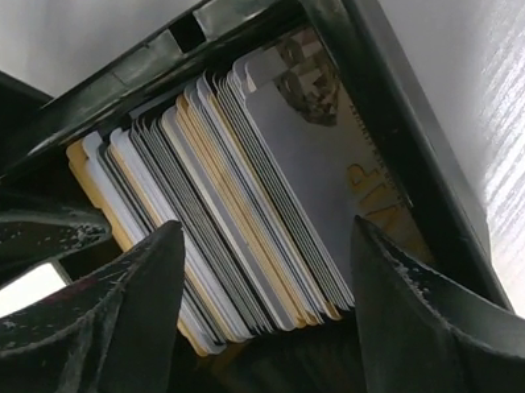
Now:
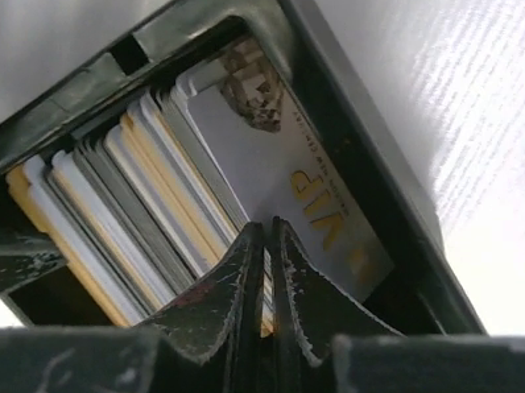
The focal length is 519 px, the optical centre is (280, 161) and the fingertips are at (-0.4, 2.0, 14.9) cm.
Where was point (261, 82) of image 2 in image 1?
[318, 76]
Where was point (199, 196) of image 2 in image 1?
[246, 181]
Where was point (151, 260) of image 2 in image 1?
[194, 240]
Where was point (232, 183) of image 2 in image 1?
[286, 174]
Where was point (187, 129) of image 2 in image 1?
[241, 116]
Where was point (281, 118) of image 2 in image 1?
[337, 112]
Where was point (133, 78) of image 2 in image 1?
[190, 56]
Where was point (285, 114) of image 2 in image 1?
[341, 108]
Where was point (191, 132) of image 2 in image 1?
[245, 119]
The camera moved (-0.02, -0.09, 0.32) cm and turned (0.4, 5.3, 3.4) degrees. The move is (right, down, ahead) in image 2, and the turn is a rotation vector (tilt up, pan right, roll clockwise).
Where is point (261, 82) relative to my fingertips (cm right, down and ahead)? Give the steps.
Same point in image 1: (318, 76)
Lens distortion: small
Without the rotation = (318, 76) rotated by (-0.4, -5.3, -3.4) degrees = (265, 79)
Shift in x = 265 − 261 = 4 px, too small to triangulate
Depth ≈ 14.3 cm
Right of the camera = (x − centre x) × depth ÷ focal length = (261 − 280) × 14.3 ÷ 519 = -0.5 cm
Down from the camera = (y − centre y) × depth ÷ focal length = (82 − 161) × 14.3 ÷ 519 = -2.2 cm
Offset = (right, down, depth) − fingertips = (-0.5, -2.2, 14.3) − (-0.4, 2.0, 14.9) = (-0.1, -4.2, -0.6) cm
Is that point where the fingertips would close? no
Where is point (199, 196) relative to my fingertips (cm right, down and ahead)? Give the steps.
Same point in image 1: (246, 181)
Lens distortion: small
Without the rotation = (246, 181) rotated by (-0.4, -5.3, -3.4) degrees = (199, 188)
Shift in y = 188 − 196 = -8 px, too small to triangulate
Depth ≈ 15.3 cm
Right of the camera = (x − centre x) × depth ÷ focal length = (199 − 280) × 15.3 ÷ 519 = -2.4 cm
Down from the camera = (y − centre y) × depth ÷ focal length = (196 − 161) × 15.3 ÷ 519 = 1.0 cm
Offset = (right, down, depth) − fingertips = (-2.4, 1.0, 15.3) − (-0.4, 2.0, 14.9) = (-2.0, -1.0, 0.4) cm
Is that point where the fingertips would close? maybe
